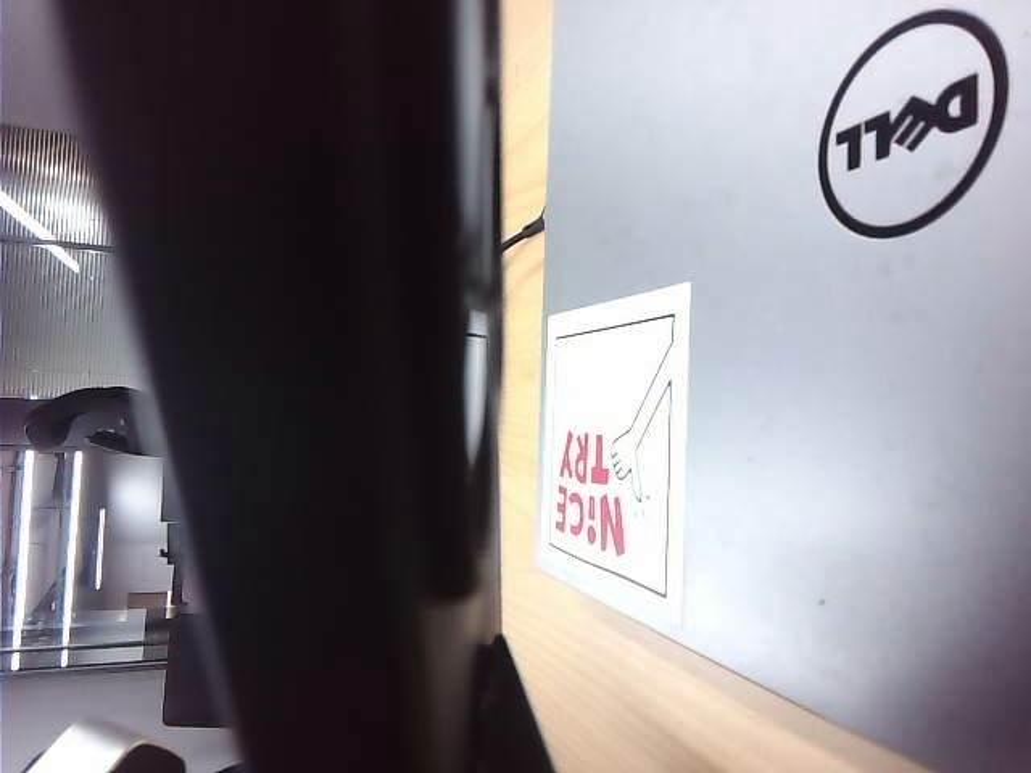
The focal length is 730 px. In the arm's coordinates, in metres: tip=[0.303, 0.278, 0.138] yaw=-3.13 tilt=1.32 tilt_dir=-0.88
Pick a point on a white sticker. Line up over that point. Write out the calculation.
White sticker: pixel (614, 451)
Going straight down, the gripper lands at: (925, 667)
Error right in the picture ~ -0.097 m
Error up in the picture ~ 0.056 m
Picture right, in the arm's axes = (cos(yaw), sin(yaw)) = (cos(-3.13), sin(-3.13)) = (-1.000, -0.012)
Picture up, in the arm's axes = (-sin(yaw), cos(yaw)) = (0.012, -1.000)
Move = error right * picture right + error up * picture up = -0.097 * (-1.000, -0.012) + 0.056 * (0.012, -1.000) = (0.098, -0.055) m
New position = tip + move = (0.303, 0.278) + (0.098, -0.055) = (0.401, 0.223) m
Length of the move = sqrt(0.098**2 + (-0.055)**2) = 0.112 m
Lined up already (within 0.02 m)? 0.112 >= 0.02, so no
